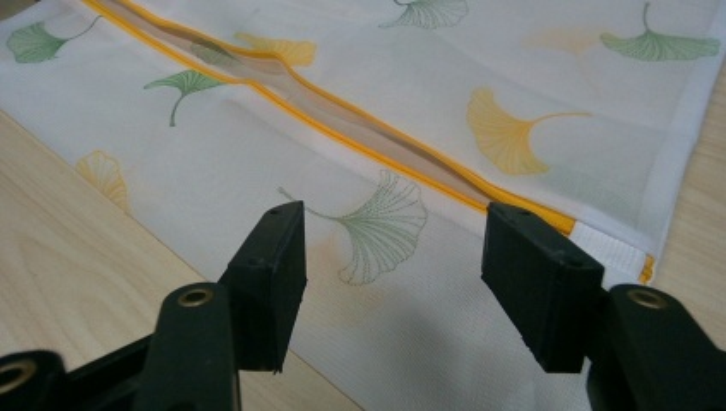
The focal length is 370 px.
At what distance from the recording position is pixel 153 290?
0.143 m

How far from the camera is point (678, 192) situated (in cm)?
15.1

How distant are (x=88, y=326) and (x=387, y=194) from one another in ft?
0.410

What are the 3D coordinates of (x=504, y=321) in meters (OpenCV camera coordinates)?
(0.048, 0.040, 0.126)

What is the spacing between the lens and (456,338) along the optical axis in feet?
0.409

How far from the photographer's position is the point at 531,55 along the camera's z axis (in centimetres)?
20.1

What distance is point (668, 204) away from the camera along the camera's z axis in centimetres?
14.7

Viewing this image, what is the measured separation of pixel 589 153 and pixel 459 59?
0.272 feet

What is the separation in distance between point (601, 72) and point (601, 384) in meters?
0.181

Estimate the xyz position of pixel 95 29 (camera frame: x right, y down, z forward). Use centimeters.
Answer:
(-18.0, -11.8, 24.9)

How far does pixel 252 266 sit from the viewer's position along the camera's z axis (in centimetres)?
6.8

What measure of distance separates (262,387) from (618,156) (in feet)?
0.558

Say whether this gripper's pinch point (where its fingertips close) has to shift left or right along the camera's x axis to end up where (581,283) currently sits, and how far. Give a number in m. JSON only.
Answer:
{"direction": "right", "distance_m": 0.031}

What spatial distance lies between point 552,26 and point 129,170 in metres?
0.241

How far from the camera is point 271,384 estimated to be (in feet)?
0.398

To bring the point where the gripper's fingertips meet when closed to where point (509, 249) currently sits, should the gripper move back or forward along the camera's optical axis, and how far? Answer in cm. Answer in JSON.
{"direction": "back", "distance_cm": 2.6}

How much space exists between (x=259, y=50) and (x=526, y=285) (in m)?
0.204

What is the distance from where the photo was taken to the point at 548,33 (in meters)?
0.210

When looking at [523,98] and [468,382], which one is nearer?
[468,382]

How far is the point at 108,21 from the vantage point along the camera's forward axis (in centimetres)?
25.3

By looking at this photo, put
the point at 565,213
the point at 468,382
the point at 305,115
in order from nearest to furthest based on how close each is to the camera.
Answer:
the point at 468,382, the point at 565,213, the point at 305,115

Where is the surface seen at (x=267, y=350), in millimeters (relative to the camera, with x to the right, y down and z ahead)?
(-18, 28, 71)

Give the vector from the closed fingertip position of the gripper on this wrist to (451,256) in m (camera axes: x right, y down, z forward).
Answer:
(0.025, 0.013, 0.028)

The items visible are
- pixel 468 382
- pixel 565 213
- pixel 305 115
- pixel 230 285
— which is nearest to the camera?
pixel 230 285

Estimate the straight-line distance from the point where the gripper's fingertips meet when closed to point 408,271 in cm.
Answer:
3.3

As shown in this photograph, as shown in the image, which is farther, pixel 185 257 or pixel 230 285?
pixel 185 257
